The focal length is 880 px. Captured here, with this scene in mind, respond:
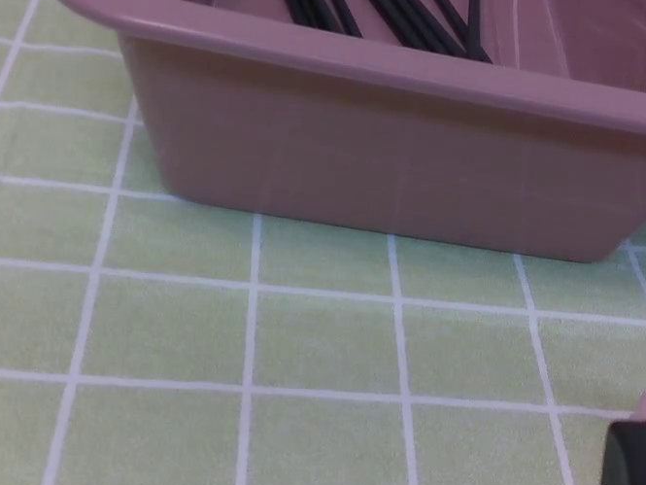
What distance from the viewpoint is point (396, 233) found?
30.6 cm

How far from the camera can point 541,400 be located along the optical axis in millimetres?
270

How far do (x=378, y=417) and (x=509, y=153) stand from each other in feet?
0.28

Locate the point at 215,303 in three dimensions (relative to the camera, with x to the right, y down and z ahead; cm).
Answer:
(-3.3, 1.9, 27.6)

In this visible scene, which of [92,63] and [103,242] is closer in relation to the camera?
[103,242]

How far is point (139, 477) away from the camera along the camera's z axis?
22.9cm

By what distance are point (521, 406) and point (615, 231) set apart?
69 millimetres

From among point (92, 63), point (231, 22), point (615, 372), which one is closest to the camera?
point (231, 22)

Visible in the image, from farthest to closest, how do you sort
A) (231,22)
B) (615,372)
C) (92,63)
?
(92,63)
(615,372)
(231,22)

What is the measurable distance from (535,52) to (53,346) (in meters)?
0.27

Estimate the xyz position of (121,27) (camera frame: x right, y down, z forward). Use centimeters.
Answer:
(-4.8, -5.1, 21.7)

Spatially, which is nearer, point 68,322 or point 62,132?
point 68,322

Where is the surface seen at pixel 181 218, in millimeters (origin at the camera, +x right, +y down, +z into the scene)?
(-48, -8, 302)

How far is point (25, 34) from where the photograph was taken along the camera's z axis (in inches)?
14.26

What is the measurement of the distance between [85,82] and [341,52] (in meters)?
0.16

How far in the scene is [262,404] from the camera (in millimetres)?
252

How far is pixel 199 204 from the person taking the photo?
0.31 metres

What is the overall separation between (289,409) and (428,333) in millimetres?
57

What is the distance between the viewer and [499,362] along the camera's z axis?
0.28m

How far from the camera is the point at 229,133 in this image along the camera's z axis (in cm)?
26.4

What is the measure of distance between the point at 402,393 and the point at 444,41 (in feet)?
0.60

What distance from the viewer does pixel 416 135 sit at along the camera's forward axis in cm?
25.4

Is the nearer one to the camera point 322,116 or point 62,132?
point 322,116
